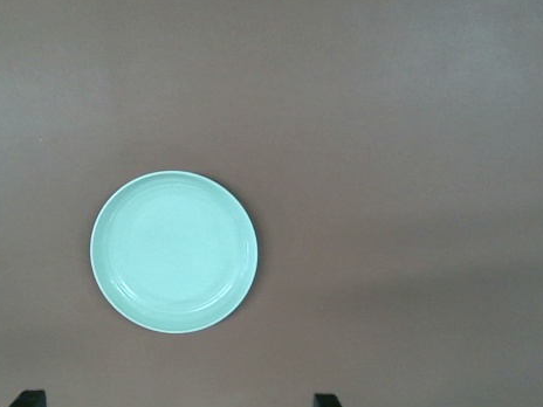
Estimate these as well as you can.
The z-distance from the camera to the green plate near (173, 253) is 0.559 m.
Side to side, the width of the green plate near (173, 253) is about 0.201 m.
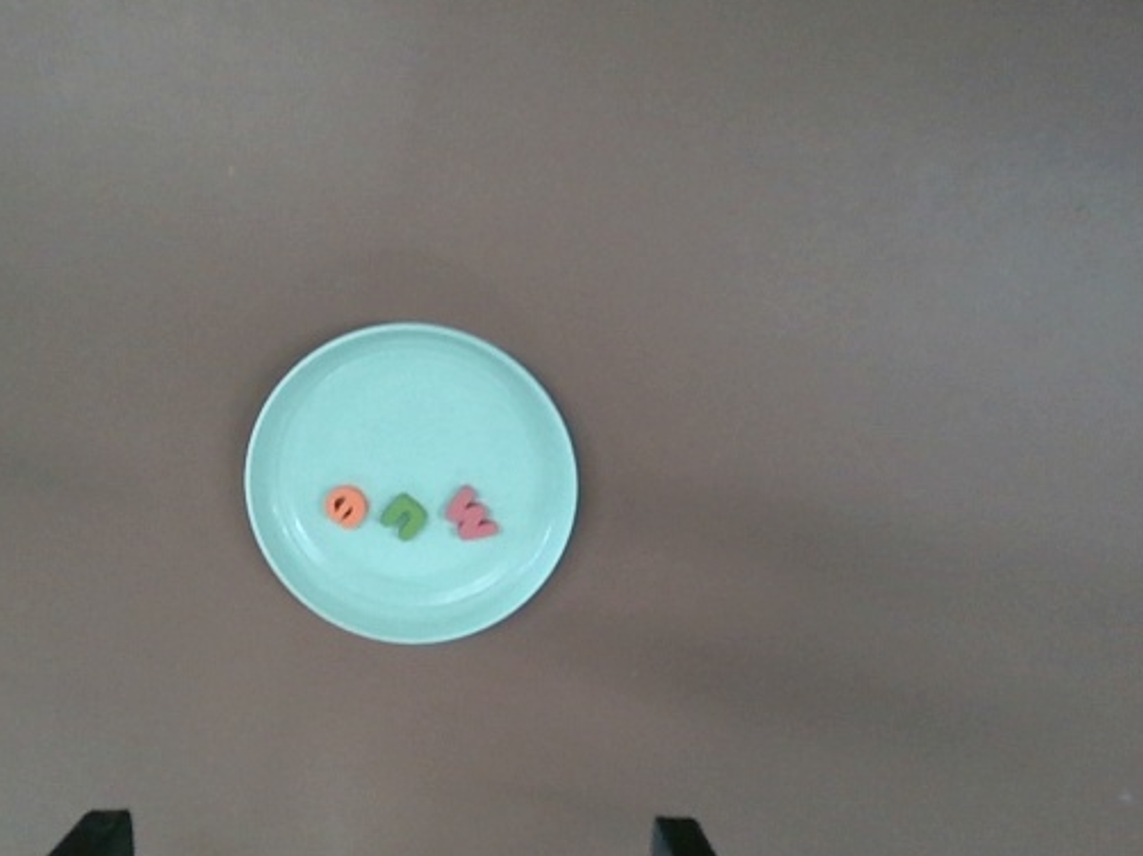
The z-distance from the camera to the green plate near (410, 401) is 0.531 m.
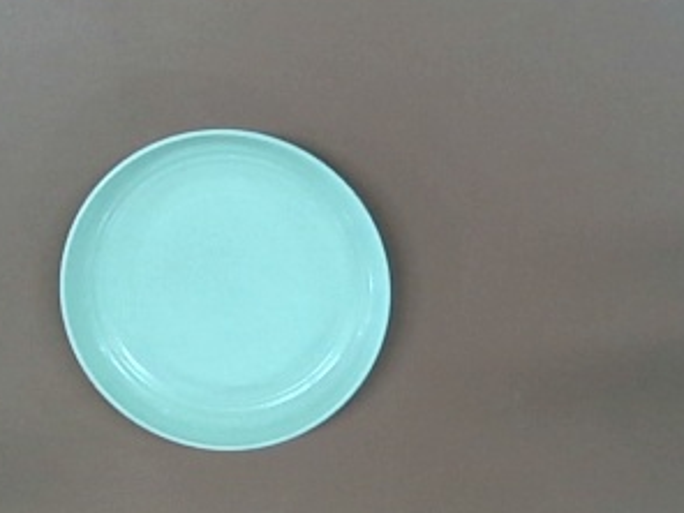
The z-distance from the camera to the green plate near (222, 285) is 0.558 m.
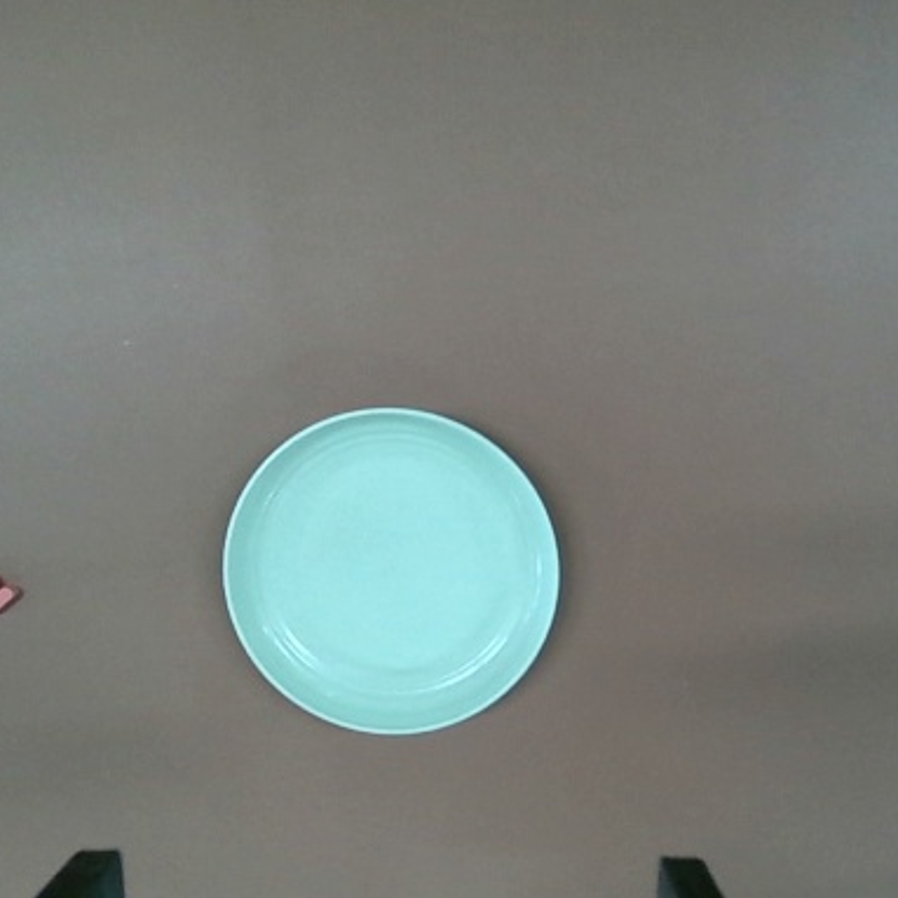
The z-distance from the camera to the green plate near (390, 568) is 0.557 m.
